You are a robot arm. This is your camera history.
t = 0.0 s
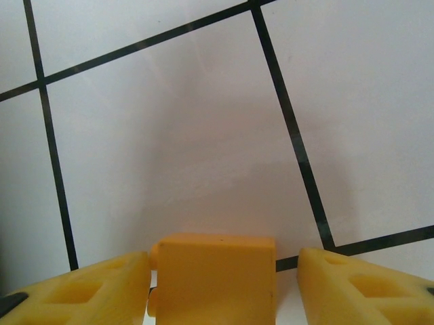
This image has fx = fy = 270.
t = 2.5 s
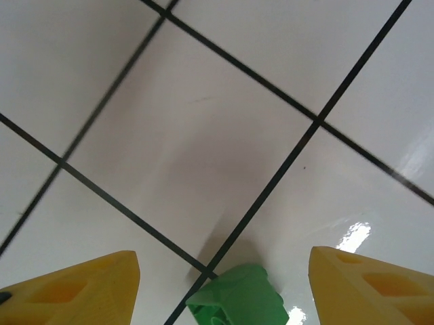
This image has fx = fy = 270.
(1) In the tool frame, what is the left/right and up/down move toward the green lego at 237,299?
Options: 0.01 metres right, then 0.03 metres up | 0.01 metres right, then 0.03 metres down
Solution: 0.01 metres right, then 0.03 metres down
